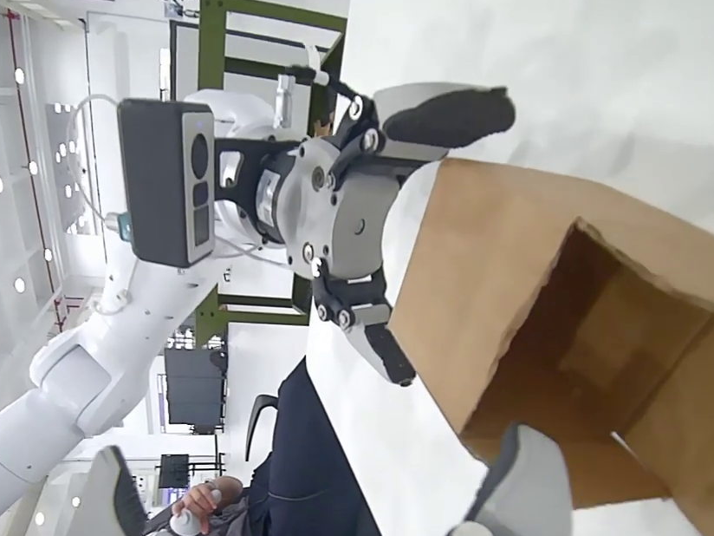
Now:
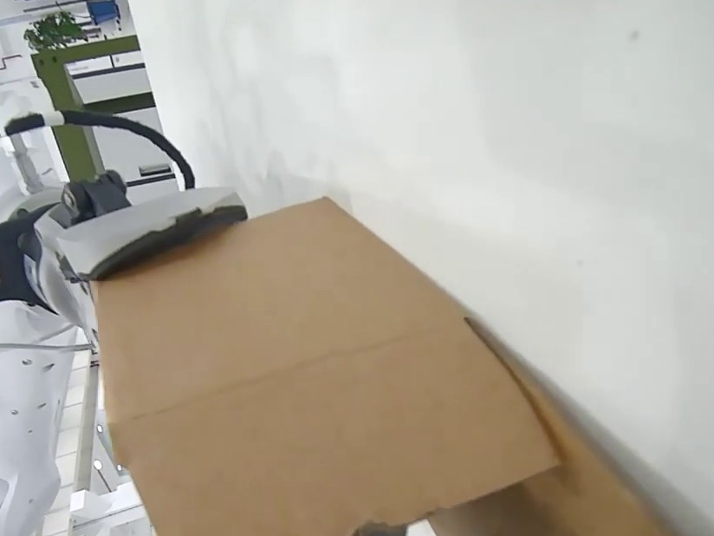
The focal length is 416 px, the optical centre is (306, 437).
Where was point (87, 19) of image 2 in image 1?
out of view
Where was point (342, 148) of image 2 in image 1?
[655, 161]
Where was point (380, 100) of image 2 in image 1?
out of view
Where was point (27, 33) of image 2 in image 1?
out of view
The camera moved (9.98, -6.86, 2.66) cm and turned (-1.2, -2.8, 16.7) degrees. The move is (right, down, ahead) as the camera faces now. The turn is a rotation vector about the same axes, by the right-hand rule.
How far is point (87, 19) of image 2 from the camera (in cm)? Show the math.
In image 1: out of view, so can't triangulate
Depth ≈ 418.1 cm
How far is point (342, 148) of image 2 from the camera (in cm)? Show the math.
In image 1: (655, 161)
Lens distortion: too large to triangulate
Depth ≈ 11.6 cm
